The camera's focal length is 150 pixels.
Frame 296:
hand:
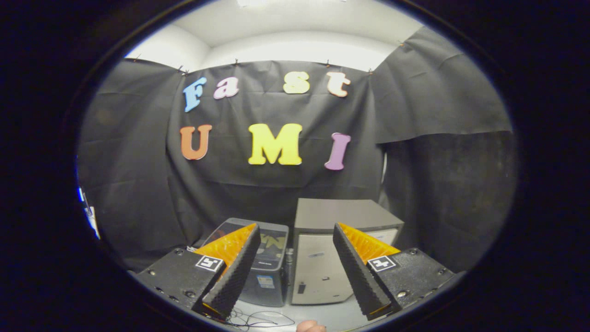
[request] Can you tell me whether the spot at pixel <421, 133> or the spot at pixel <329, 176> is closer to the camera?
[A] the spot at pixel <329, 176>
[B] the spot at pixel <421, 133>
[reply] [B]
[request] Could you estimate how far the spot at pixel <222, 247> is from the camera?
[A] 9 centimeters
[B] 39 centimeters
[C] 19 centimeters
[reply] [A]
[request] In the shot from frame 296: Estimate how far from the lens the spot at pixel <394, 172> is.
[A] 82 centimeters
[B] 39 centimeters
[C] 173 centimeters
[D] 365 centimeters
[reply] [A]
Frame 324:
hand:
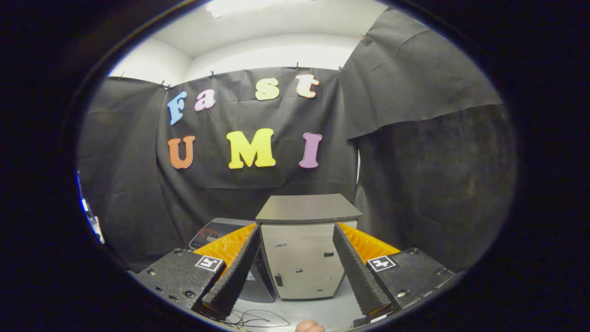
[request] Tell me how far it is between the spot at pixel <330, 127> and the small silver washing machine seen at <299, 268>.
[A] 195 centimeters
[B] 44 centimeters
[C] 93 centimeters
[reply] [C]
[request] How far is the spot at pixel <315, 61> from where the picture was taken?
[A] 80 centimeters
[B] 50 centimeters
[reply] [A]
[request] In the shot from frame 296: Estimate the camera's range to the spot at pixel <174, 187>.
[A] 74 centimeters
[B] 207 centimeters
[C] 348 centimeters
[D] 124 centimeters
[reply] [A]
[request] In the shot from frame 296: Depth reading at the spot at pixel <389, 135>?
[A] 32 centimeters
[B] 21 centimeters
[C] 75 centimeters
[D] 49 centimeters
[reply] [C]
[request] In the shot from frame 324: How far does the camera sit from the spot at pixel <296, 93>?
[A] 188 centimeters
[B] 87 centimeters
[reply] [B]
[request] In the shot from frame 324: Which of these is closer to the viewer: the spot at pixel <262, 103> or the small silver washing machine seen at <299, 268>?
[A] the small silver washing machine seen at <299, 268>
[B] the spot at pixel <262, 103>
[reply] [A]
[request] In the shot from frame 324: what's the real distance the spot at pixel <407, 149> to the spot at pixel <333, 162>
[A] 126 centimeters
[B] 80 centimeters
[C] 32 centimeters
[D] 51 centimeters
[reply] [D]
